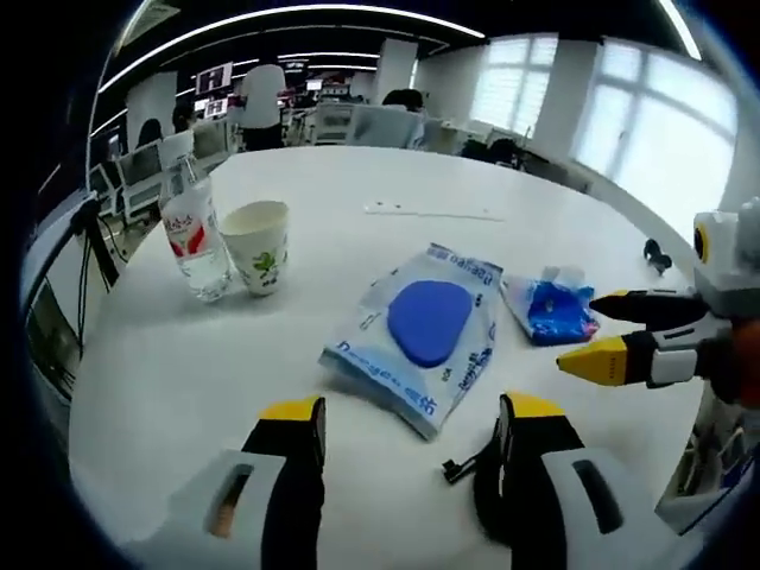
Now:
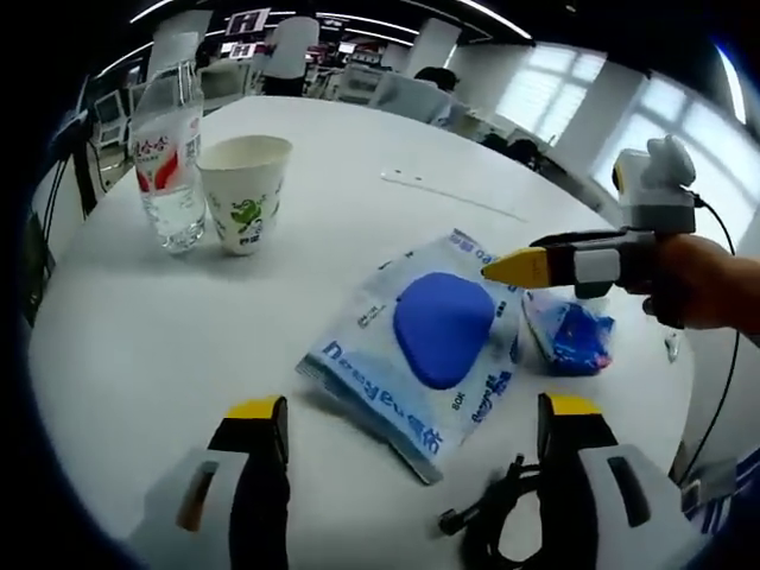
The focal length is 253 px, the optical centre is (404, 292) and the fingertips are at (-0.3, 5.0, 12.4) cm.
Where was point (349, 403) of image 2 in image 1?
[359, 382]
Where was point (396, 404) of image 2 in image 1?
[394, 378]
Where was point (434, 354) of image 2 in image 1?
[422, 342]
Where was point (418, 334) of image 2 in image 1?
[408, 329]
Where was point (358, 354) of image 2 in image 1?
[362, 348]
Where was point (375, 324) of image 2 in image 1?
[373, 327]
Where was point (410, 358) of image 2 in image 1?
[403, 347]
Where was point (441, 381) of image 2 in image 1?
[430, 361]
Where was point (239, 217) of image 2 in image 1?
[260, 266]
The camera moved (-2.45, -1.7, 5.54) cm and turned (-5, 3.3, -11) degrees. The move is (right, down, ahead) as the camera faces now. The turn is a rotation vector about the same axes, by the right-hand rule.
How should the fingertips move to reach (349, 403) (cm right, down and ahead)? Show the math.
In image 1: (359, 382)
Lens distortion: too large to triangulate
Depth by eye ≈ 11.8 cm
Right of the camera ≈ -2.8 cm
Down from the camera ≈ 5.6 cm
Offset = (right, down, depth) - fingertips = (-2.8, 5.6, 11.8) - (-0.3, 5.0, 12.4) = (-2.5, 0.6, -0.6) cm
Would the fingertips close on that exact spot? maybe
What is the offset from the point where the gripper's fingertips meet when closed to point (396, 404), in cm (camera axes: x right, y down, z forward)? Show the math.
In image 1: (394, 378)
Lens distortion: small
With the camera's turn undone = (394, 378) rotated by (5, -3.3, 11) degrees = (366, 350)
Shift in y = 350 - 404 = -54 px
Pixels from centre = 350 - 292 = 58 px
Depth = (focal length * move down - pixels from centre * move ahead) / shift = (253 * (-1.7) - 58 * 5.54) / (-54) = (-430.1 - 321.32) / (-54) = -751.42 / (-54) = 13.9 cm
Right of the camera ≈ -0.5 cm
Down from the camera ≈ 6.6 cm
Offset = (right, down, depth) - fingertips = (-0.5, 6.6, 13.9) - (-0.3, 5.0, 12.4) = (-0.2, 1.6, 1.5) cm
Would the fingertips close on that exact spot? maybe
